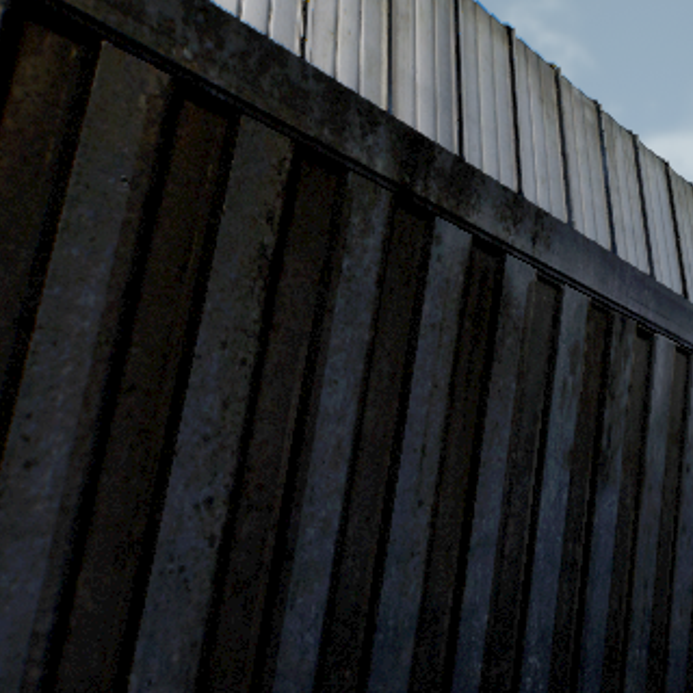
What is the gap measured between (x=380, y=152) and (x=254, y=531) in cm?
102

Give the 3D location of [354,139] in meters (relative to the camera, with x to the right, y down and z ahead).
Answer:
(0.04, -0.52, 1.84)

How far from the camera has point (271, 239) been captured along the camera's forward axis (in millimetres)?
1695

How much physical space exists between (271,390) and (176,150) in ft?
1.83

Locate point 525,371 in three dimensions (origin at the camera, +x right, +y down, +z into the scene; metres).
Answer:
(0.58, 0.08, 2.15)

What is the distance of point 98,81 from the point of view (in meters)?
1.52

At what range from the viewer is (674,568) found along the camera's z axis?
2558 mm

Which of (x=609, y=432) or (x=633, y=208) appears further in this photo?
(x=633, y=208)

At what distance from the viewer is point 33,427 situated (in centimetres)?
138

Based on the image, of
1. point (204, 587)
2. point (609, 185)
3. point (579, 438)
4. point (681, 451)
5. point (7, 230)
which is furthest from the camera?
point (609, 185)

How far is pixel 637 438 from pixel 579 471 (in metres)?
0.39

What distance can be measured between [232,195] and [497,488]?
1.10 m

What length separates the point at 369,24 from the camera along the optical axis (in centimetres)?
1099

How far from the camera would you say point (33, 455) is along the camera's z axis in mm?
1372

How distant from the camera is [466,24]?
12.7m

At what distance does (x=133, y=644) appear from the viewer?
1426 mm

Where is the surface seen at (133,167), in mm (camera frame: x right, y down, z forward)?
(-414, -355, 1537)

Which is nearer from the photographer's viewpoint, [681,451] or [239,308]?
[239,308]

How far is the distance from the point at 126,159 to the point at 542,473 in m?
1.46

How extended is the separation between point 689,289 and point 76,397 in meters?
16.5

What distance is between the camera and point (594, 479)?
231 cm

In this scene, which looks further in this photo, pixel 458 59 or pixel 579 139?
pixel 579 139

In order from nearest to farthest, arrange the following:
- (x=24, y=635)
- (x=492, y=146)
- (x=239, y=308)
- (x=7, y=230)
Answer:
(x=24, y=635), (x=7, y=230), (x=239, y=308), (x=492, y=146)
